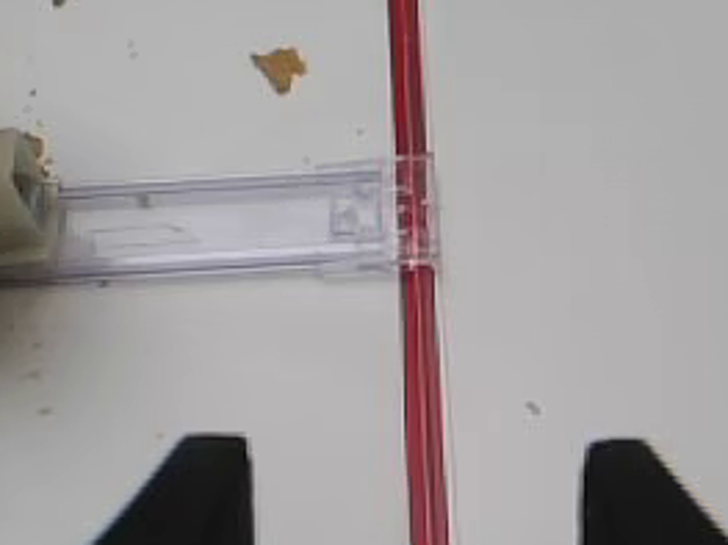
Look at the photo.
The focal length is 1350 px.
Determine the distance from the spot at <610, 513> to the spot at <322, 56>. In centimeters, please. ~35.1 cm
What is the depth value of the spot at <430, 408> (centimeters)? ~37.2 cm
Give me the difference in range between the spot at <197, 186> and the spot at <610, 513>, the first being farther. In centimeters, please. ~31.2 cm
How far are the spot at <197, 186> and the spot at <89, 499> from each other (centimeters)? ~10.2 cm
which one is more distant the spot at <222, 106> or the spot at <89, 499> The spot at <222, 106>
